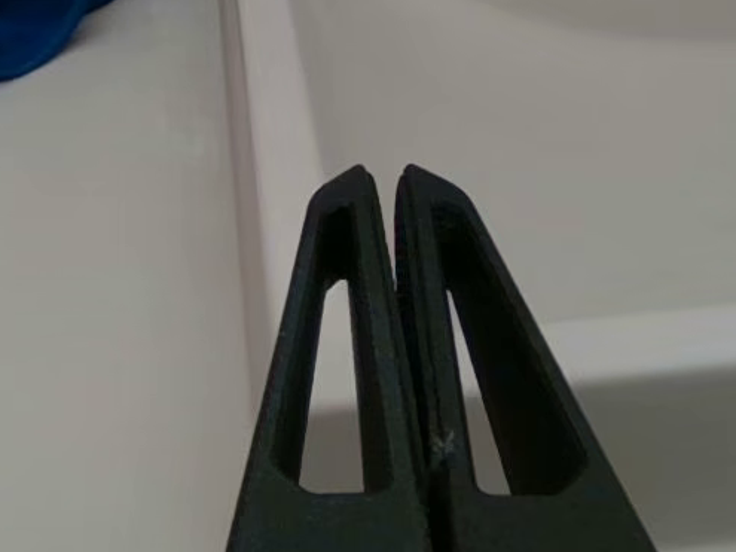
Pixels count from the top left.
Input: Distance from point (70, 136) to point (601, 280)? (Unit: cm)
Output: around 19.3 centimeters
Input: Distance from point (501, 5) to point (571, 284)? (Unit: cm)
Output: around 17.4 centimeters
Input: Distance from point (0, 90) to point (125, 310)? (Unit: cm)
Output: around 12.8 centimeters
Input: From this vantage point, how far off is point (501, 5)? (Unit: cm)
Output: around 46.5 centimeters
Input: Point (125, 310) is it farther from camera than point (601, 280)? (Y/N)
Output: N
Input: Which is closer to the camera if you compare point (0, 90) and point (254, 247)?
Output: point (254, 247)
